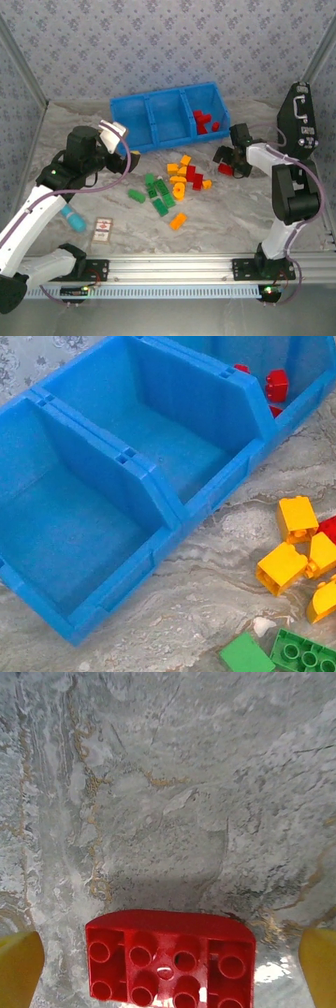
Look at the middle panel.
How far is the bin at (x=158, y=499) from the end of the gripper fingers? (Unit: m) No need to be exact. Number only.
0.26

